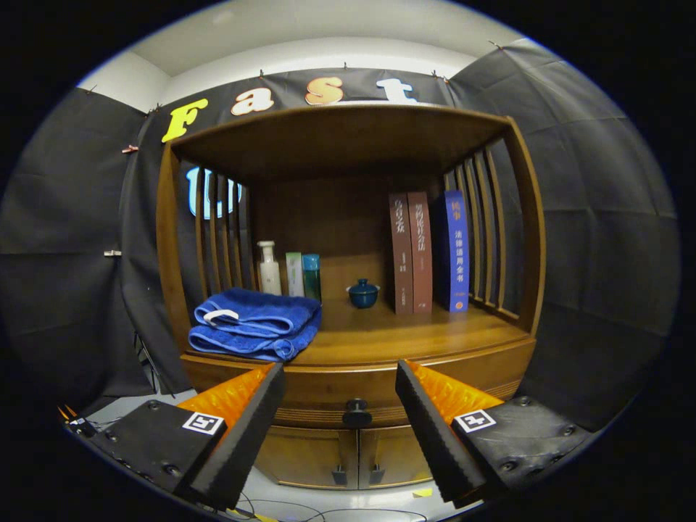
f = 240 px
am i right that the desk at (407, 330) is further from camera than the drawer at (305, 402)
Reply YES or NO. YES
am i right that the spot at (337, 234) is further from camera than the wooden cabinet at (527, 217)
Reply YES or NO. YES
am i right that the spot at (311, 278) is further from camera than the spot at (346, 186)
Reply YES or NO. NO
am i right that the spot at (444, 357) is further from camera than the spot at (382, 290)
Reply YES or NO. NO
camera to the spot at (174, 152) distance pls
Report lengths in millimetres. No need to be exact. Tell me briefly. It's 264 millimetres away.
